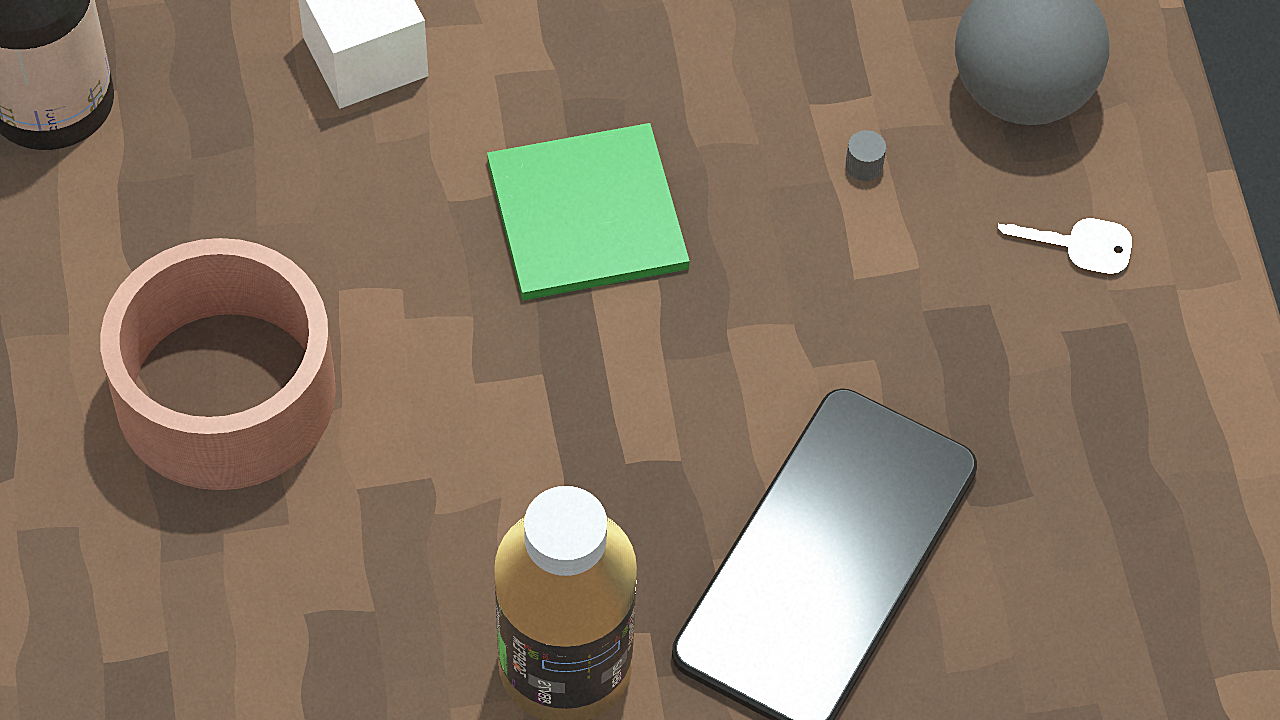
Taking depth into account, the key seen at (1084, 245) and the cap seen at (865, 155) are 0.1 m apart.
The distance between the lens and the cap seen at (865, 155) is 1.3 m.
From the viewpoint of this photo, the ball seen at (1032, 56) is 1.3 m away.
